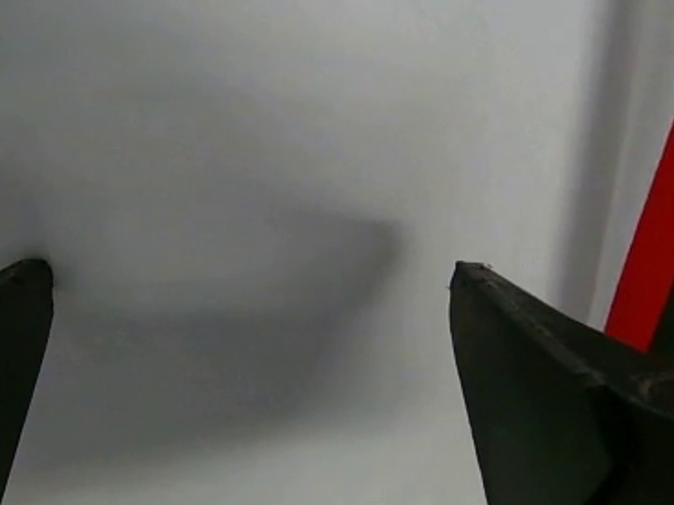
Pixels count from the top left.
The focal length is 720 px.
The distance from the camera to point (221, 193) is 0.151m.
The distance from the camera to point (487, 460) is 0.128m.
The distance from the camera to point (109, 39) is 0.127m.
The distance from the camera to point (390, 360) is 0.190m.
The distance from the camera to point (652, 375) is 0.091m.
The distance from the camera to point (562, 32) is 0.160m.
